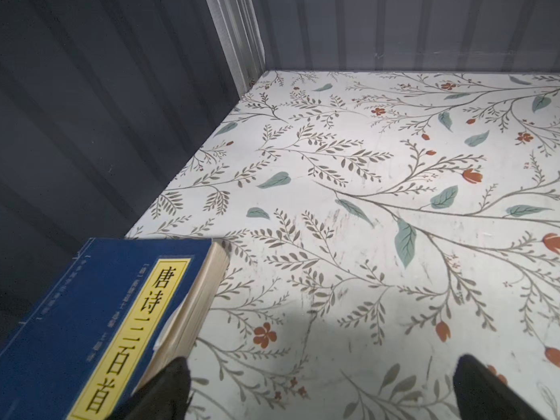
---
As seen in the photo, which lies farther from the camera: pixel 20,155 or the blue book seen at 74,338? pixel 20,155
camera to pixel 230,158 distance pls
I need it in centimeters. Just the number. 30.1
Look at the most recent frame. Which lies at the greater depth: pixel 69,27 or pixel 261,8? pixel 261,8
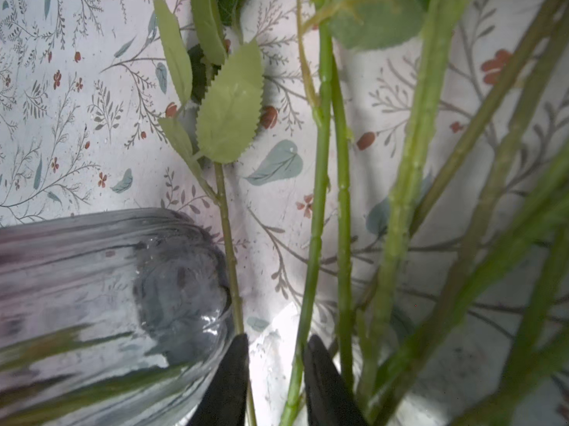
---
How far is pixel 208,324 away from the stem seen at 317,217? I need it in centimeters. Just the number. 6.6
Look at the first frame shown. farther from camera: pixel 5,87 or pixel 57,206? pixel 57,206
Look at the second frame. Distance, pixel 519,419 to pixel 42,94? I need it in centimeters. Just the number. 40.9
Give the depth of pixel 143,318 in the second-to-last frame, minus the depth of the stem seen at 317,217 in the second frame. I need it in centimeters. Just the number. 6.3
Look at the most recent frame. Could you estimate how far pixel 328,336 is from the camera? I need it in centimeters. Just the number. 12.1
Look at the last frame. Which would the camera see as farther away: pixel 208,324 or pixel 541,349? pixel 208,324
